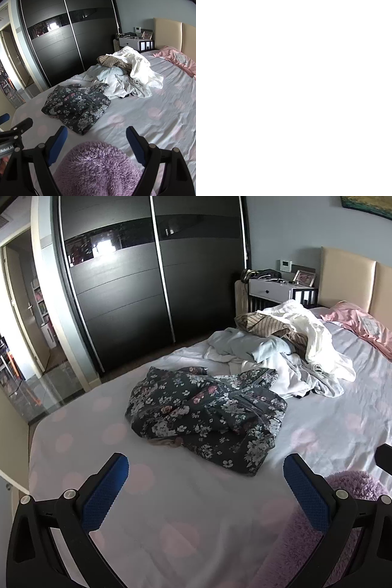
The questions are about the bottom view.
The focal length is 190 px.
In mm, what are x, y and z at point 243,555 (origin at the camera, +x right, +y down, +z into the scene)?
(78, 274, 215)

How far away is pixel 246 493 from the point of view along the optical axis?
0.989 ft

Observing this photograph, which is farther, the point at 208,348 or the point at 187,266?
the point at 187,266

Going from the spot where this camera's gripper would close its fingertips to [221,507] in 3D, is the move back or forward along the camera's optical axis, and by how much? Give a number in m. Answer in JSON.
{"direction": "forward", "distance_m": 0.161}

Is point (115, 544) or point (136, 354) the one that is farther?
point (136, 354)

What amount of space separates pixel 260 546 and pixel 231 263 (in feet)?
5.743

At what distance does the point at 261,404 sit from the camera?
0.432 metres

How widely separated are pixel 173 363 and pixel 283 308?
44.1 centimetres

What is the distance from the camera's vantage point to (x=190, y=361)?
0.619 m

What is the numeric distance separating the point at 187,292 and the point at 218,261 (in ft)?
1.282

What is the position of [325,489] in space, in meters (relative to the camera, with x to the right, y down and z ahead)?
(0.061, 0.045, 0.063)

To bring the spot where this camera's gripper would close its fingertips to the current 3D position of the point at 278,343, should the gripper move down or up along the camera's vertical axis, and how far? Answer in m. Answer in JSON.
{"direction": "up", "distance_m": 0.187}

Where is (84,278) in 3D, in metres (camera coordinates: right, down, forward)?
(-0.739, -0.757, 0.893)

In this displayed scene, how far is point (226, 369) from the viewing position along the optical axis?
1.843ft

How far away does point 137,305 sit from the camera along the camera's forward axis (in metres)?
1.199

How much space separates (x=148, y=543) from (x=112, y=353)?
1322 millimetres

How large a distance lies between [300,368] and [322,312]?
793 mm

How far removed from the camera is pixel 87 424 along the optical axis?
48.9 centimetres

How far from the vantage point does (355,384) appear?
17.57 inches

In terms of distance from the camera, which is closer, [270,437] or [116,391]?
[270,437]

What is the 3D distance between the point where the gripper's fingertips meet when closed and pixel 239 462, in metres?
0.233

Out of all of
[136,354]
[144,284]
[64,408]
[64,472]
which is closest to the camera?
[64,472]

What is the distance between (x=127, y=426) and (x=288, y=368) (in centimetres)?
47.2

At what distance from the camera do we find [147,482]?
342 millimetres

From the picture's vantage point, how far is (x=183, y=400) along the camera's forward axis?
16.90 inches

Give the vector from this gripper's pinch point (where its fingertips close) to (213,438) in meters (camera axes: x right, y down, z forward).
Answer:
(0.031, 0.058, 0.262)

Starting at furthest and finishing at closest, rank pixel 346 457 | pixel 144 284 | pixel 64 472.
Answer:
pixel 144 284
pixel 64 472
pixel 346 457
